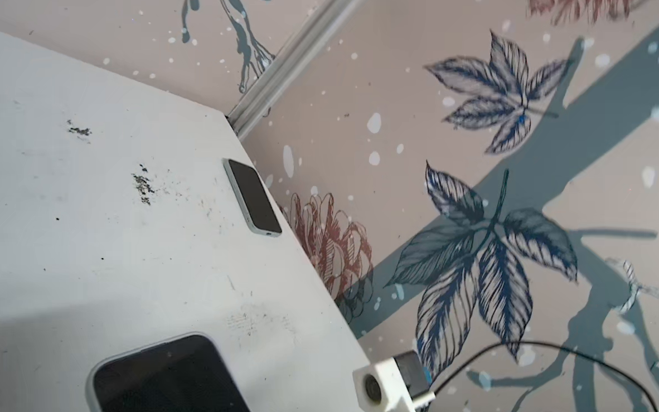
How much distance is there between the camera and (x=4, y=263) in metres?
0.312

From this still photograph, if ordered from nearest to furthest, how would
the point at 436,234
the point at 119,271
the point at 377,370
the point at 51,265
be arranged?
the point at 377,370 → the point at 51,265 → the point at 119,271 → the point at 436,234

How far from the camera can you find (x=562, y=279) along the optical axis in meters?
0.553

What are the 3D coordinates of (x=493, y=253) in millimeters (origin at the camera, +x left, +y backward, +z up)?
(-266, -601, -74)

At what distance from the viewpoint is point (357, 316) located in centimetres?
72.2

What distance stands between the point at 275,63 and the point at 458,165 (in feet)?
1.395

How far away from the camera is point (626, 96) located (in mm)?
523

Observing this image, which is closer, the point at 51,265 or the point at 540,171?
the point at 51,265

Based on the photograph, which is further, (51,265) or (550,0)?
(550,0)

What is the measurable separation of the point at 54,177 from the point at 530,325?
657 mm

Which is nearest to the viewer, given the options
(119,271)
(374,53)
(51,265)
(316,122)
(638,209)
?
(51,265)

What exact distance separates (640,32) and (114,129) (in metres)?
0.721

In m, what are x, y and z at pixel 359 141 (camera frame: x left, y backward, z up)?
(-0.059, -0.724, 0.113)

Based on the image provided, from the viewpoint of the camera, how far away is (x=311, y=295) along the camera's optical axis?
63.0cm

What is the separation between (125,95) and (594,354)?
0.784 m

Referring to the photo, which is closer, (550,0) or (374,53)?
(550,0)

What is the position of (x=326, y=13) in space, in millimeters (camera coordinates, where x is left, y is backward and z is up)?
(4, -754, 344)

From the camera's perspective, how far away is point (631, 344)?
1.675 feet

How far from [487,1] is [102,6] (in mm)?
576

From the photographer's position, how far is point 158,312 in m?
0.391

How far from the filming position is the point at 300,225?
0.788 meters

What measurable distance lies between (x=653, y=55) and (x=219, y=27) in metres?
0.652

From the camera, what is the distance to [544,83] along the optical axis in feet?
1.884
